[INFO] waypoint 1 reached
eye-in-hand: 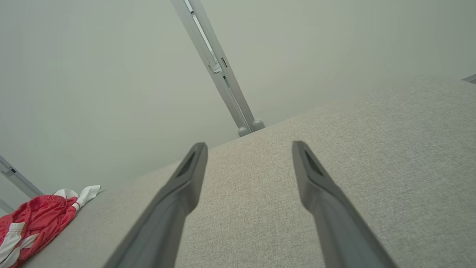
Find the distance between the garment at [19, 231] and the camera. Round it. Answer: 41 cm
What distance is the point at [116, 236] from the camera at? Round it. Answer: 35 cm
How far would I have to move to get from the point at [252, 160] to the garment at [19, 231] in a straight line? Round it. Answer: 48 cm
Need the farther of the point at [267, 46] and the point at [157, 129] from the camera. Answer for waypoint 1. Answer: the point at [157, 129]
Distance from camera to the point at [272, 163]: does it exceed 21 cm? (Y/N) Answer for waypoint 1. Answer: Y
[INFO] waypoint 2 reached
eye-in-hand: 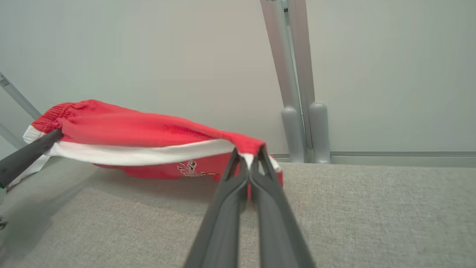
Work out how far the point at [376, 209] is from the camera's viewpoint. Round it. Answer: 15 cm
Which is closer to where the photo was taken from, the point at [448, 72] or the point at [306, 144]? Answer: the point at [448, 72]
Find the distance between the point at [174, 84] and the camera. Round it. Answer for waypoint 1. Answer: 70 cm
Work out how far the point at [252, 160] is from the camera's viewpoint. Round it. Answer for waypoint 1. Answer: 36 cm
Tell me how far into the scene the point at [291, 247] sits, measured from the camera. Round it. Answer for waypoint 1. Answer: 21 cm
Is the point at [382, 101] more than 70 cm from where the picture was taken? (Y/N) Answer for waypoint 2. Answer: N
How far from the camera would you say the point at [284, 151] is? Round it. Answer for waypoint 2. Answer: 56 cm
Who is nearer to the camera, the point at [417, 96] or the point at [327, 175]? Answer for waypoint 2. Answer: the point at [327, 175]
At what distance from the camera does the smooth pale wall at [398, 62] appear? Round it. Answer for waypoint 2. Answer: 33 cm
